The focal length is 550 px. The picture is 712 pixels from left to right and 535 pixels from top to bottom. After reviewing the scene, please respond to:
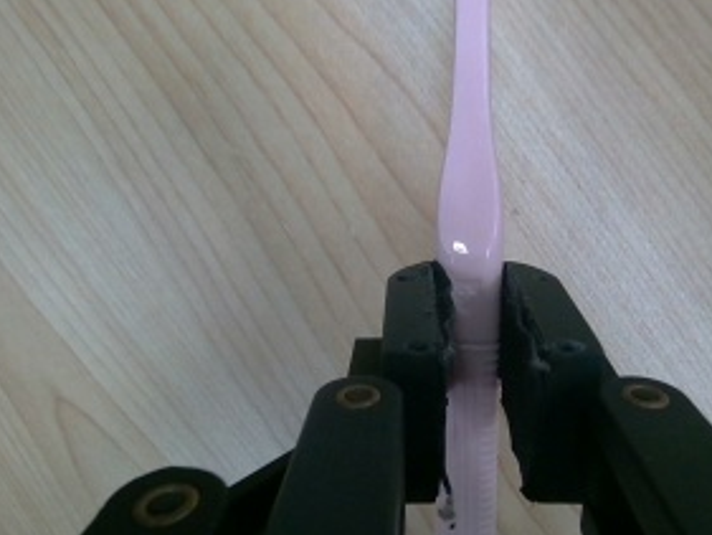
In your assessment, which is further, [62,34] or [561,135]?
[62,34]

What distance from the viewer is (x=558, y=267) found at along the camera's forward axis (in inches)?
5.33

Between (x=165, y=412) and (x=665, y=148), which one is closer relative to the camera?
(x=665, y=148)

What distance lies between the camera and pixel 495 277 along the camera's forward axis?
0.09 m

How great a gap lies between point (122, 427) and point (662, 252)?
0.496ft

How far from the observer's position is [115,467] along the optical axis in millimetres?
159

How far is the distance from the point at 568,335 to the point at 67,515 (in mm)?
154

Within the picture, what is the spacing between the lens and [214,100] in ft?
0.50

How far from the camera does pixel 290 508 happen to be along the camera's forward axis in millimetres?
53

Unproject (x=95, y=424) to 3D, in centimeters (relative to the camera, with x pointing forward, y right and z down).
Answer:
(16.0, -7.1, 4.3)

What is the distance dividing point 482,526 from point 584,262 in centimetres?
7.2

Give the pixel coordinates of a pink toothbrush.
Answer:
[470, 168]

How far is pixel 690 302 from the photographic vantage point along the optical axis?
129mm

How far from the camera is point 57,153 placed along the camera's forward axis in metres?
0.16

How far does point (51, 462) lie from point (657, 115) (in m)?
0.19

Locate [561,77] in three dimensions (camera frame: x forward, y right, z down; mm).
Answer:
(135, 52, -48)

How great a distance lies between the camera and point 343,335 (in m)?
0.15

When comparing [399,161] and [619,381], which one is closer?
[619,381]
